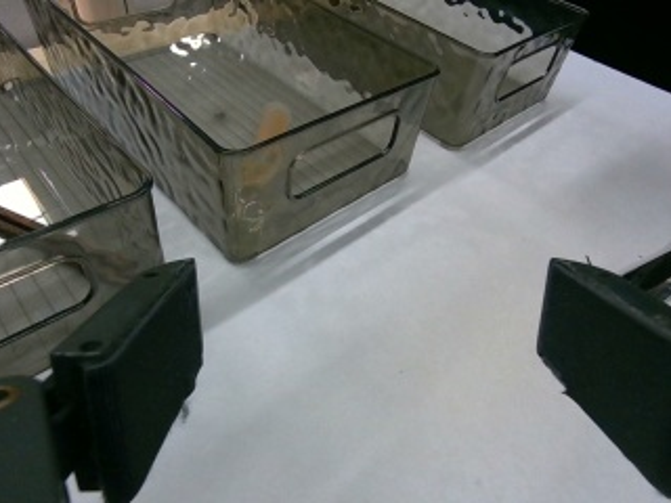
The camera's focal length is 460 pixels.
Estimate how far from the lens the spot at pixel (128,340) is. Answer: Maybe 6.6 centimetres.
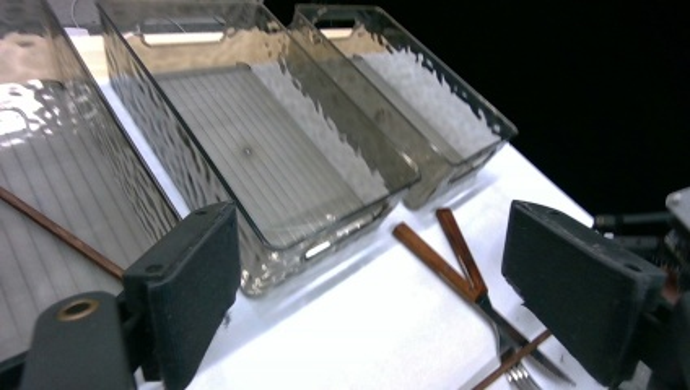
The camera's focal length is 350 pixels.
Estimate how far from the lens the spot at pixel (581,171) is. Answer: Maybe 98.6 centimetres.
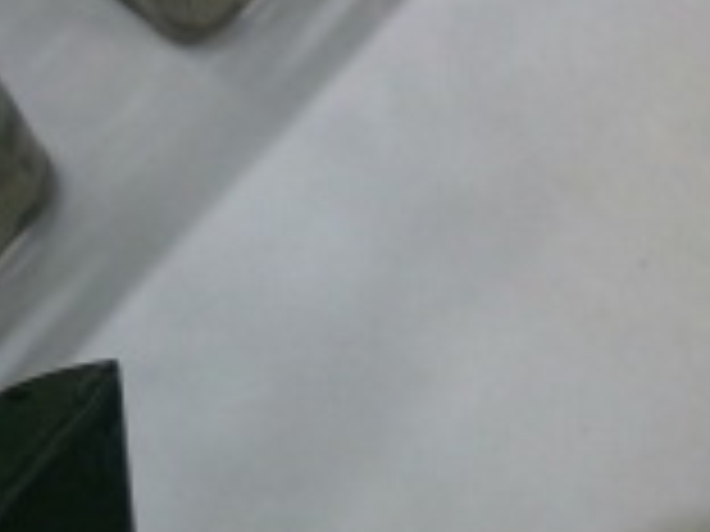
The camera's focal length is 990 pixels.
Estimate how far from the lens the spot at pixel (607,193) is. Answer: Maybe 20.7 centimetres.
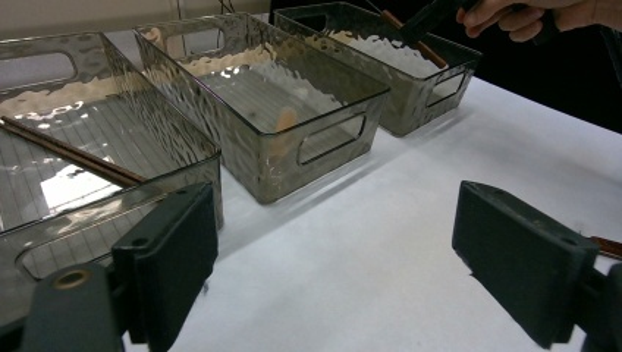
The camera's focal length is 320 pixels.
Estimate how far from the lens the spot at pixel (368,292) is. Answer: Maybe 22.8 centimetres.
